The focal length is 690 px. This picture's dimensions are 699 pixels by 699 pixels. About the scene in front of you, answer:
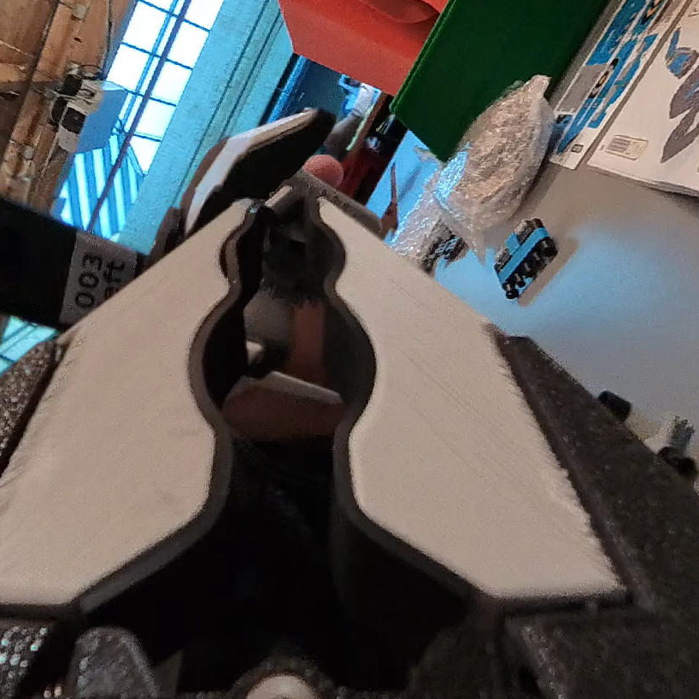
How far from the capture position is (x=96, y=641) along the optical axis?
6.1cm

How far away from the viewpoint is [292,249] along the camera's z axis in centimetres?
14.6

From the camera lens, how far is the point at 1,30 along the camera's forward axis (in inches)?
178.23

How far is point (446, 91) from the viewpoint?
0.53 m

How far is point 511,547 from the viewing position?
0.07m

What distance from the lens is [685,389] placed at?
0.685 feet
